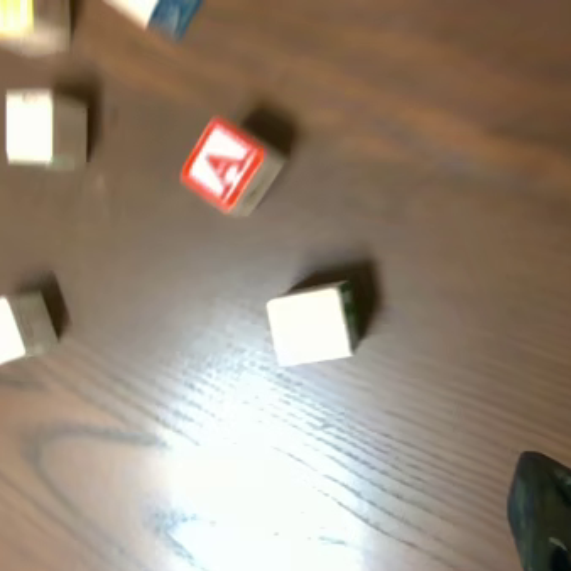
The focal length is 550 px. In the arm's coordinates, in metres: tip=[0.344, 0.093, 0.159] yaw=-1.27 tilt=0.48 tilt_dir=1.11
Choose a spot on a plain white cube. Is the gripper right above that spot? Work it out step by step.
Plain white cube: pixel (309, 315)
Spot straight below the gripper: (360, 346)
Gap right in the picture ≈ -0.019 m
Gap up in the picture ≈ 0.015 m
Picture right, in the arm's axes = (cos(yaw), sin(yaw)) = (cos(-1.27), sin(-1.27)) = (0.296, -0.955)
Picture up, in the arm's axes = (-sin(yaw), cos(yaw)) = (0.955, 0.296)
Move = gap right × picture right + gap up × picture up = -0.019 × (0.296, -0.955) + 0.015 × (0.955, 0.296) = (0.009, 0.023) m
Goal = tip + move = (0.344, 0.093) + (0.009, 0.023) = (0.353, 0.116) m
Length of the move = √(0.009² + 0.023²) = 0.025 m
Lined up (within 0.02 m)? 0.025 ≥ 0.02, so no
